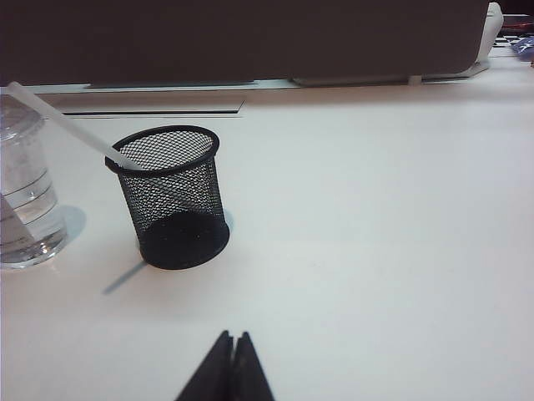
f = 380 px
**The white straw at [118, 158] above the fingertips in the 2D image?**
yes

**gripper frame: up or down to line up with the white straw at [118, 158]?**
down

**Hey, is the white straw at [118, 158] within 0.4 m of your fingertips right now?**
yes

